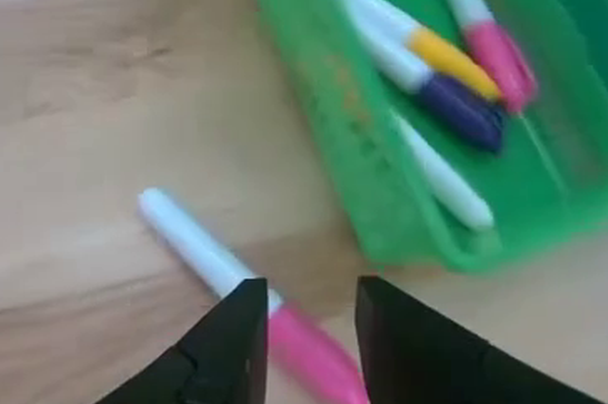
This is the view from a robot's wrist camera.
Give me the depth of the pink marker at <309, 356>. Use mm. 155 mm.
In the image seen by the wrist camera, must the arm shift upward or downward to aim at the pink marker at <309, 356>? Down.
